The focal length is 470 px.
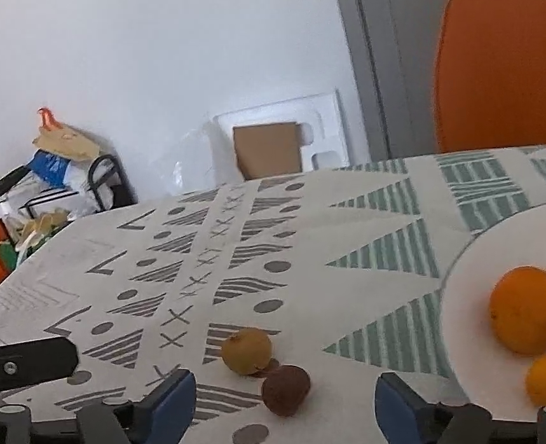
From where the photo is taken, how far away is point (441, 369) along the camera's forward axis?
216 millimetres

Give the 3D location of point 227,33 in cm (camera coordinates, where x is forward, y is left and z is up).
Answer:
(158.8, 16.0, 67.0)

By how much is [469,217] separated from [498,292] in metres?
0.131

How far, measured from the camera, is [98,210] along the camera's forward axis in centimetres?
177.4

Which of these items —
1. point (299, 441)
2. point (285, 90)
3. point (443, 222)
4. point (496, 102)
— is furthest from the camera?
point (285, 90)

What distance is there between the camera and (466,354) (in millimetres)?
187

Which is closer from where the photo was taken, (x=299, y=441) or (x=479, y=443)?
(x=479, y=443)

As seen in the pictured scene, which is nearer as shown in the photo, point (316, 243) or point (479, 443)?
point (479, 443)

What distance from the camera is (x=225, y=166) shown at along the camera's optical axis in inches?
65.59

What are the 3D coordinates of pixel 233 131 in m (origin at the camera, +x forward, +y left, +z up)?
(1.714, 0.144, 0.329)

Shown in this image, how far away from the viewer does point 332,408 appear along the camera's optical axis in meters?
0.217

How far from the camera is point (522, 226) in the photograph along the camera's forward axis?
9.81 inches

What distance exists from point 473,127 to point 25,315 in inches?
22.28

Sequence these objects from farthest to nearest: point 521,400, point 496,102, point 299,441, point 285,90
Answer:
point 285,90 > point 496,102 > point 299,441 > point 521,400

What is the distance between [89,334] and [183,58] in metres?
1.513

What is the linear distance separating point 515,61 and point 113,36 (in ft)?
4.969

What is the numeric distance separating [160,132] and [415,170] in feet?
5.029

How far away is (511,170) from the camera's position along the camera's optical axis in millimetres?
380

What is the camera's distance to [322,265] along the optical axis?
12.88 inches

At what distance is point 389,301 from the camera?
0.273 m

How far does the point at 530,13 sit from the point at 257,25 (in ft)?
3.696

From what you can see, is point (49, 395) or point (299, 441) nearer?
point (299, 441)

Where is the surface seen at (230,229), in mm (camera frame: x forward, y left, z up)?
(418, 37, -6)
